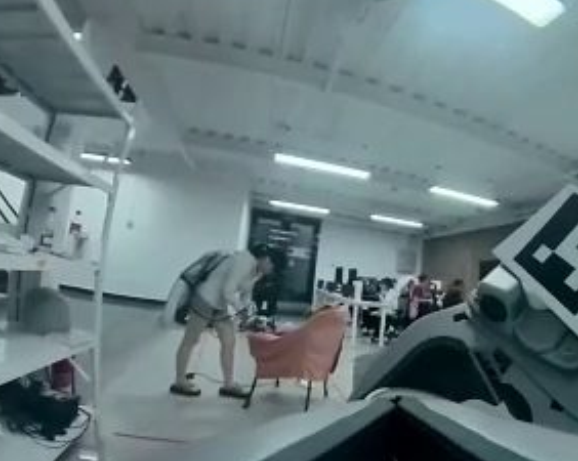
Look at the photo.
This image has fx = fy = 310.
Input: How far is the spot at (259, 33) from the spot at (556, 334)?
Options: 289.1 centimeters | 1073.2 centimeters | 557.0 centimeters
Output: 289.1 centimeters
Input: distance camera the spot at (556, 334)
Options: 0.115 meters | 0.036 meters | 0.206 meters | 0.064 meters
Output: 0.115 meters
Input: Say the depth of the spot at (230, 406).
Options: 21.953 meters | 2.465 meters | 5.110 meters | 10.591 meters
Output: 2.465 meters
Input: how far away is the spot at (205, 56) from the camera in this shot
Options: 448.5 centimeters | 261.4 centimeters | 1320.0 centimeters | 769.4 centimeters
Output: 261.4 centimeters
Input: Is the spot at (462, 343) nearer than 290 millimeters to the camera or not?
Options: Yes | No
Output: Yes
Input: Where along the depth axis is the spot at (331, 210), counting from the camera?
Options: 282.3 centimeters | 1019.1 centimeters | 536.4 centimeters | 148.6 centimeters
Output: 536.4 centimeters
